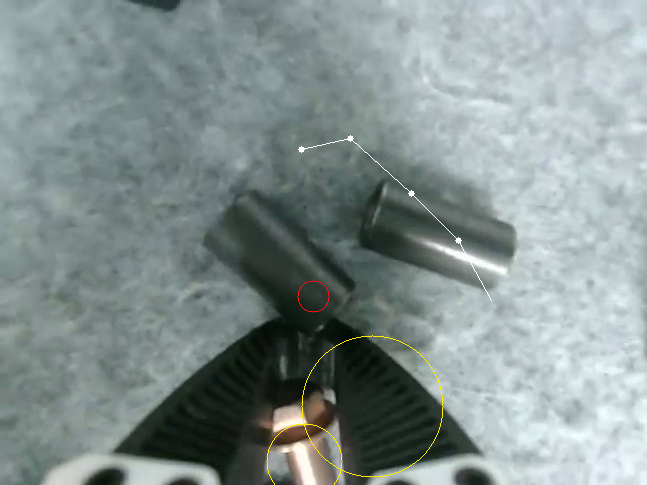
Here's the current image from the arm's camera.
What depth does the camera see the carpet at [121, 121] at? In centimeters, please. 10.3 cm
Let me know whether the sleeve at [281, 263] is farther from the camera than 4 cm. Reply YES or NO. YES
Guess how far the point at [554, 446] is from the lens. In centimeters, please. 11.9 cm
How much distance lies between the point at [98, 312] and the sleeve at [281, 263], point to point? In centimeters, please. 4.8 cm
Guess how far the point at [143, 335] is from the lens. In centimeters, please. 11.0 cm
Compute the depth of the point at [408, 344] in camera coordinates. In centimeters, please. 11.3 cm
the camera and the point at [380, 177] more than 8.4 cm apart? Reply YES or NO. YES
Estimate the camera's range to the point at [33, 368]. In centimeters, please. 11.0 cm
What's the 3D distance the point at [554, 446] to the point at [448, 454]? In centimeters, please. 5.4 cm
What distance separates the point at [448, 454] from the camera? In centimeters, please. 8.2 cm
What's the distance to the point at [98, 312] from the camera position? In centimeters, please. 10.8 cm
